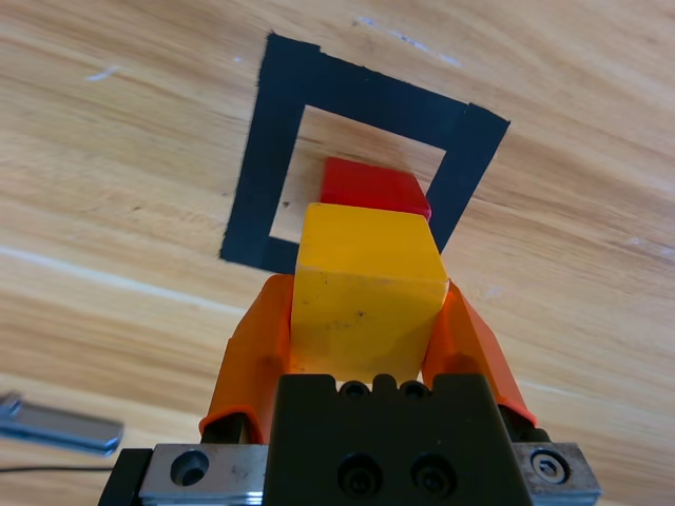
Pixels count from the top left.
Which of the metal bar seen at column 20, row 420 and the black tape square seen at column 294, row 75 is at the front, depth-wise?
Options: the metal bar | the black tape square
the black tape square
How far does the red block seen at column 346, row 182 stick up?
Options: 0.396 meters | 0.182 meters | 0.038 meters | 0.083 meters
0.038 meters
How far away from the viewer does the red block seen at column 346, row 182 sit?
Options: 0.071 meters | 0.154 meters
0.154 meters
